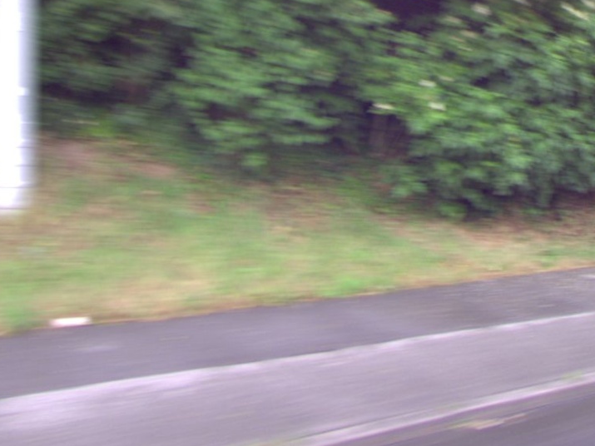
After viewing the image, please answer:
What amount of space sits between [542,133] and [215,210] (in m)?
3.40

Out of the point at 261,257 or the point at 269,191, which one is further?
the point at 269,191

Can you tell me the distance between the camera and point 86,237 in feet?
23.3

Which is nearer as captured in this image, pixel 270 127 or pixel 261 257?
pixel 261 257

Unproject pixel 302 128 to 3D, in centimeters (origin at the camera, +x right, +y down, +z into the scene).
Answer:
(5, -89, 799)

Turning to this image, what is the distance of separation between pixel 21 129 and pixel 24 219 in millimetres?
750

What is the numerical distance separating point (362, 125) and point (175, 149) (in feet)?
8.70

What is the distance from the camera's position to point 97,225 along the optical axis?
23.3 feet

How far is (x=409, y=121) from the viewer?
8.44 meters

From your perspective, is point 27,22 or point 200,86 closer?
point 27,22

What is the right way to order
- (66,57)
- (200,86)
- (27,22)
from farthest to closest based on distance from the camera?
(66,57)
(200,86)
(27,22)

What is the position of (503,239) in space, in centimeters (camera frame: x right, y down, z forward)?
(226, 17, 905)

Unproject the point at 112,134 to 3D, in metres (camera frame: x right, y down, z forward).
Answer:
(-1.88, -0.87, 8.44)

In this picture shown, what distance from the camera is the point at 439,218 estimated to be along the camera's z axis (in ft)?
30.2

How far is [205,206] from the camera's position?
808 cm

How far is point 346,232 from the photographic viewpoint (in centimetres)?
823

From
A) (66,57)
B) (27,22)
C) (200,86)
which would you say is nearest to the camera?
(27,22)

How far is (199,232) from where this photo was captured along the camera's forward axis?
7.22 metres

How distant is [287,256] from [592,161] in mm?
4259

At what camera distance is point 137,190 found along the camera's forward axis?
25.6 feet

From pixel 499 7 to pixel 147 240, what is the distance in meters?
3.98

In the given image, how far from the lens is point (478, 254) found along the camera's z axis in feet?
26.7

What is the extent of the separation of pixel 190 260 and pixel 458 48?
346 centimetres
